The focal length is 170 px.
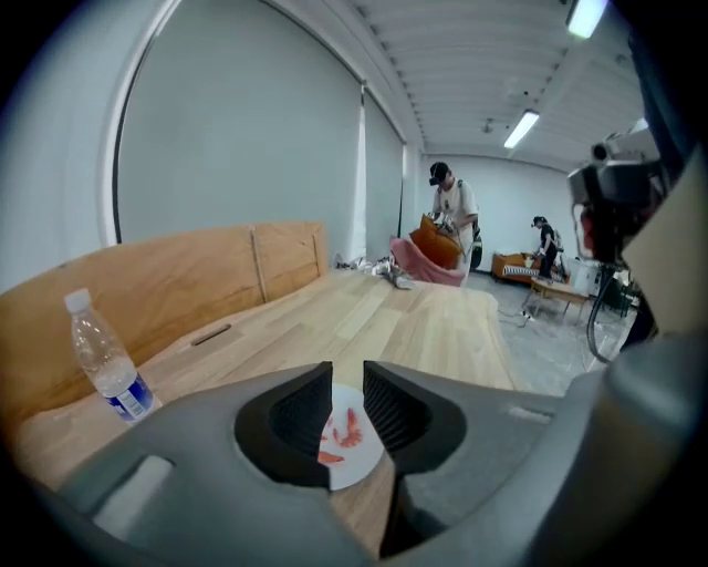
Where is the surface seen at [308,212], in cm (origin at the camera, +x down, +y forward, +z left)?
(-48.1, 108.6, 31.0)

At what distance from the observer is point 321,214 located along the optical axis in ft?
3.98

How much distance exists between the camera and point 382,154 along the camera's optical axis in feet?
6.42

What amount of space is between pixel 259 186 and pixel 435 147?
4.34m

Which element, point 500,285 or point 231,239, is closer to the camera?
point 231,239

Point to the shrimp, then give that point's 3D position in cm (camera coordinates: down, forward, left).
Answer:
(350, 429), at (20.6, 18.8, 0.4)

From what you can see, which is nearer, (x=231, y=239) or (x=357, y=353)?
(x=357, y=353)

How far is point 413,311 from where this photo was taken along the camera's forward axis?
497 mm

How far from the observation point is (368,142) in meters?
1.62

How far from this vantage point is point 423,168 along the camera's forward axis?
3414 millimetres

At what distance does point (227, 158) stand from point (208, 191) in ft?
0.58

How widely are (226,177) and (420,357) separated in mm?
969

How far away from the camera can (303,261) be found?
2.469 ft

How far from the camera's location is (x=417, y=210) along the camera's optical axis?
10.569ft

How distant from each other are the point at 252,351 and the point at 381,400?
34.8 centimetres

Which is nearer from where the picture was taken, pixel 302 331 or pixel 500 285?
pixel 302 331

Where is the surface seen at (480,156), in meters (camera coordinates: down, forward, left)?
(-2.932, 2.793, -2.997)

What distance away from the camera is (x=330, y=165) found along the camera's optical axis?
1.18 meters
